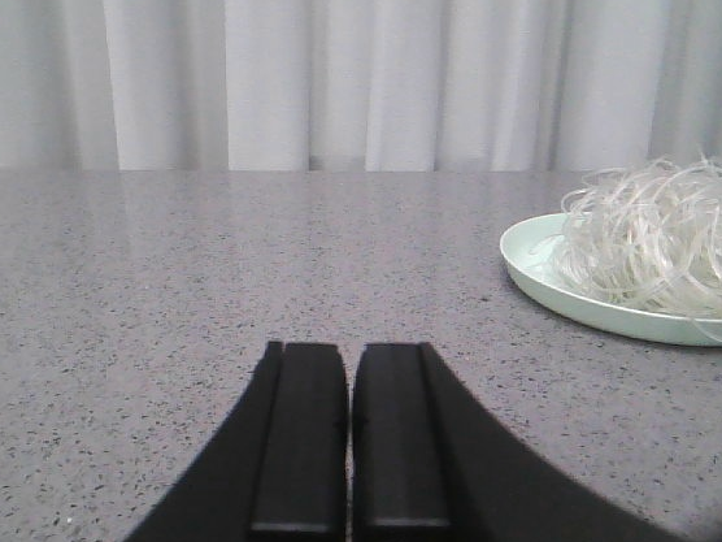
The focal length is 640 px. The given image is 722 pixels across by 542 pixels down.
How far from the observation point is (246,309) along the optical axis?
379 millimetres

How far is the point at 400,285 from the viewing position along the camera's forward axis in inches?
16.34

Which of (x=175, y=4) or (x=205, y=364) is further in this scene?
(x=175, y=4)

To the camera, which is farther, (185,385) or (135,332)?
(135,332)

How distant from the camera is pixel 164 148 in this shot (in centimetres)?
71.5

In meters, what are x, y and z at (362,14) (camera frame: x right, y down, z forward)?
(0.002, -0.271, 0.664)

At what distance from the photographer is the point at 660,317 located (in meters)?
0.325

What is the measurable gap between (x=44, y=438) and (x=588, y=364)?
252 mm

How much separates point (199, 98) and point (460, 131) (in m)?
0.300

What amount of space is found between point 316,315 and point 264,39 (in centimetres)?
40.1

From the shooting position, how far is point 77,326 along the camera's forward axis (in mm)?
359

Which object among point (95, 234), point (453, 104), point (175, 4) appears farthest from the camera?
point (453, 104)

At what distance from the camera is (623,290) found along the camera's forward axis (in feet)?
1.163

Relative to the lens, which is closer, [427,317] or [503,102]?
[427,317]

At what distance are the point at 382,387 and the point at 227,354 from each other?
24.2cm

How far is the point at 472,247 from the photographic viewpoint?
0.484 metres

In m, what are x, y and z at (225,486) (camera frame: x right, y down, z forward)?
(-0.016, 0.025, 0.076)

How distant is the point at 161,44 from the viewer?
67.3cm

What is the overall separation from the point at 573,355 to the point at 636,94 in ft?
1.558

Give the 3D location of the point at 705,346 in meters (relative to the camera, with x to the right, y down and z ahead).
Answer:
(0.180, 0.039, 0.340)

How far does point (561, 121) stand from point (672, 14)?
0.499ft

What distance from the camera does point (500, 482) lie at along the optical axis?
0.242 feet

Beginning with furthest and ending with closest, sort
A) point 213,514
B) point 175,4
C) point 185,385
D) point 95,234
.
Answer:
point 175,4 → point 95,234 → point 185,385 → point 213,514
